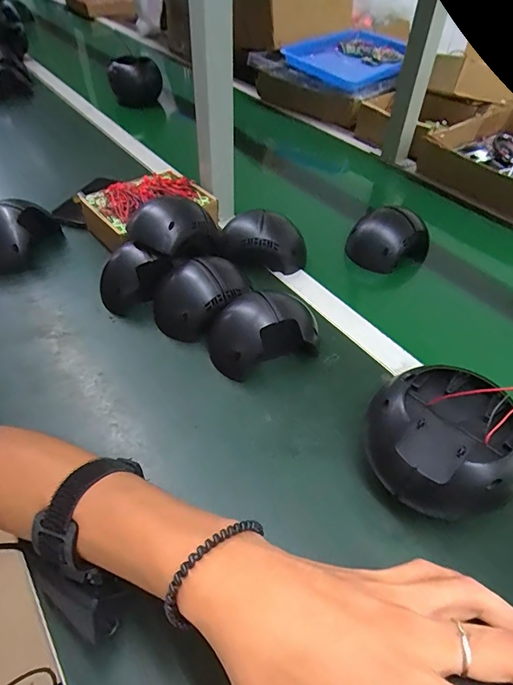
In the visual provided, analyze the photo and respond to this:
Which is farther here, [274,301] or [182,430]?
[274,301]

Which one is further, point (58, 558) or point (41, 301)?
point (41, 301)

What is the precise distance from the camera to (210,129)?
582 mm

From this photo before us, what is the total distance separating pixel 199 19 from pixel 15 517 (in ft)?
1.801

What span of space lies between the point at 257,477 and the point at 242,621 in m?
0.228

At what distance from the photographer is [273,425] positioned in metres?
0.443

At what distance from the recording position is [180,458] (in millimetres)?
410

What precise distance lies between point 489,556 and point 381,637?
0.230m

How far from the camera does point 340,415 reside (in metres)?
0.445

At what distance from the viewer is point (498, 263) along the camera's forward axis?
2.672 feet

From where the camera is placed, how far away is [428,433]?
1.152 feet

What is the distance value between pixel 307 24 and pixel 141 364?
3.459ft

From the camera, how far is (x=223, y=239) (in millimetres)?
557

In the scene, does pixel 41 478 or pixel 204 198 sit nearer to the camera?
pixel 41 478

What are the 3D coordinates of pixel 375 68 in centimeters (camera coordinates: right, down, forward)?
(29.8, -68.6, 106.6)

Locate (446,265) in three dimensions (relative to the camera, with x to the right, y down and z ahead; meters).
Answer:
(0.379, -0.154, 0.851)

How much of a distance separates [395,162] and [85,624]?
0.910m

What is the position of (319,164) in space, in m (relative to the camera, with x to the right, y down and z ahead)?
(0.171, -0.482, 1.152)

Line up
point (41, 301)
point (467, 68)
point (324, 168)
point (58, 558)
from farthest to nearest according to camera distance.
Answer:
point (324, 168) → point (467, 68) → point (41, 301) → point (58, 558)

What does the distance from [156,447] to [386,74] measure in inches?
42.49

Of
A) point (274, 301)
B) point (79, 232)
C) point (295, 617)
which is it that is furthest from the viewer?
point (79, 232)

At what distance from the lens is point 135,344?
1.653 feet

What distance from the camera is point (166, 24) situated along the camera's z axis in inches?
51.95
